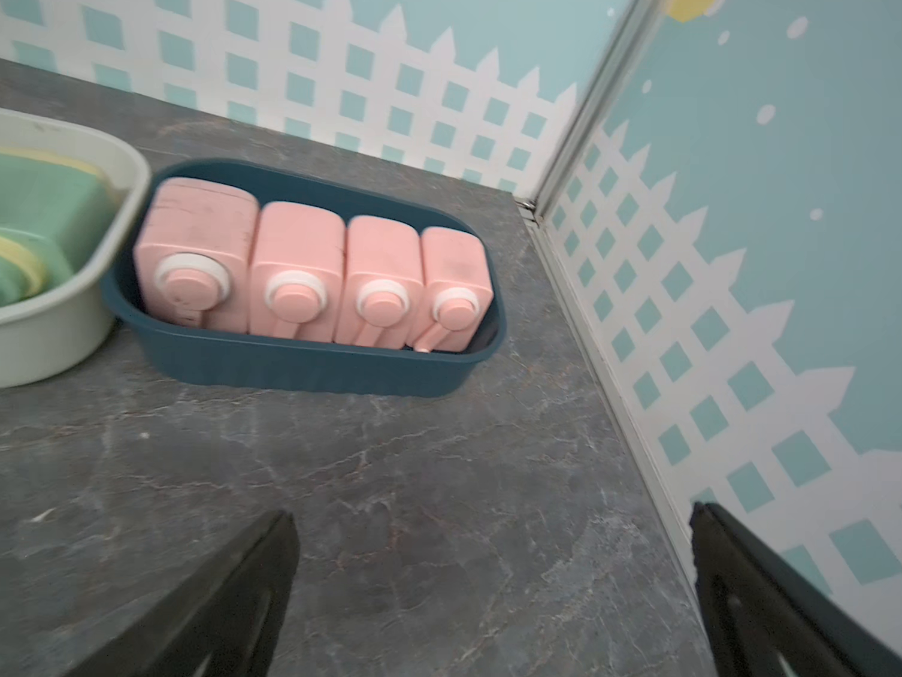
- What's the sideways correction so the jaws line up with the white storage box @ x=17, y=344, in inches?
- left 9.1 inches
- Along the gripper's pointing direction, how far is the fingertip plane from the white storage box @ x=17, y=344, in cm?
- 10.3 centimeters
